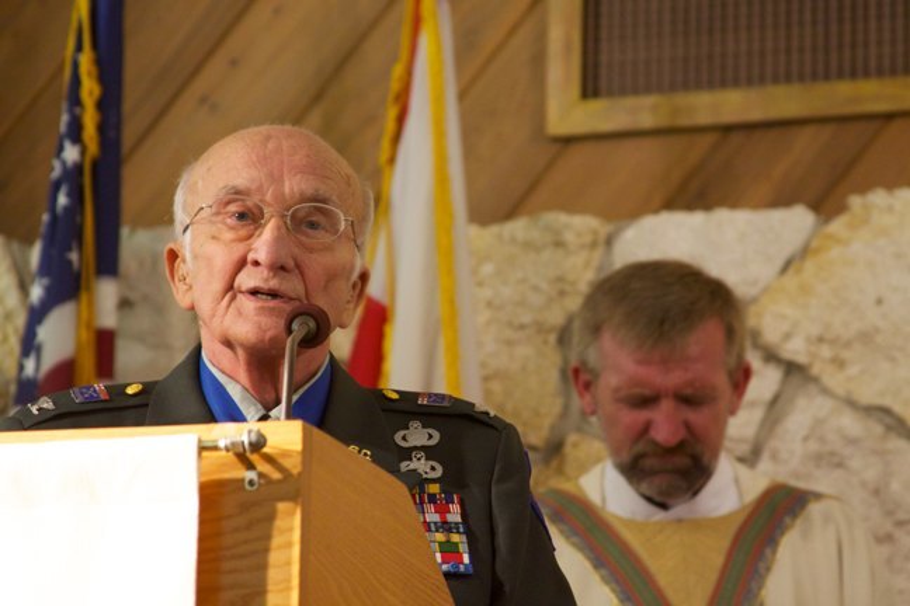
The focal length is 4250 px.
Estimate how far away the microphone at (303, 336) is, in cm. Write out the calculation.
Edges: (326, 313), (280, 416)
Real size parallel to the image plane ≈ 7.5 cm
Size in pixels = √((326 − 280)² + (416 − 313)²) = 113 px
Depth = focal length × real size ÷ size in pixels = 4250 × 7.5 ÷ 113 = 282.1 cm
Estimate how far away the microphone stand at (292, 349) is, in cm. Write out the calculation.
Edges: (308, 315), (280, 418)
Real size parallel to the image plane ≈ 7.0 cm
Size in pixels = √((308 − 280)² + (418 − 315)²) = 107 px
Depth = focal length × real size ÷ size in pixels = 4250 × 7.0 ÷ 107 = 278.0 cm
